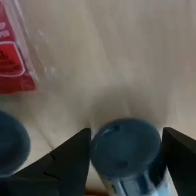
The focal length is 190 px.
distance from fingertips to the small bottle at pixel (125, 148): 19 mm.
